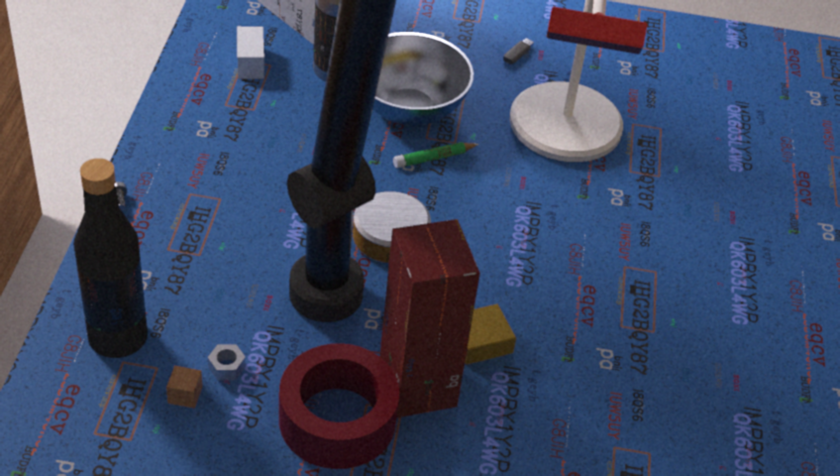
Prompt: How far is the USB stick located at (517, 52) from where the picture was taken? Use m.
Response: 1.71

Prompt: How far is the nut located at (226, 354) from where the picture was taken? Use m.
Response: 1.33

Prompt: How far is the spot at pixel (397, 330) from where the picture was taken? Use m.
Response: 1.24

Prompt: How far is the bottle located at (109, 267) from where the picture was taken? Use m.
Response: 1.23

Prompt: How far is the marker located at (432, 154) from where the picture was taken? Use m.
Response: 1.56

